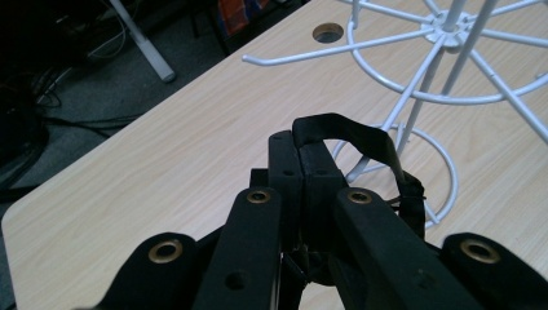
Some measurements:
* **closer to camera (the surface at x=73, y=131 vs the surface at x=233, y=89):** The surface at x=233, y=89
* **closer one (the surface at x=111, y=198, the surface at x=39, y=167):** The surface at x=111, y=198
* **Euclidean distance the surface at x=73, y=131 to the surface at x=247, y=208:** 155.6 cm
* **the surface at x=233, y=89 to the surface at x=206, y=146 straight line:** 10.3 cm
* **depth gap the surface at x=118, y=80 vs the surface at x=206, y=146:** 103.4 cm
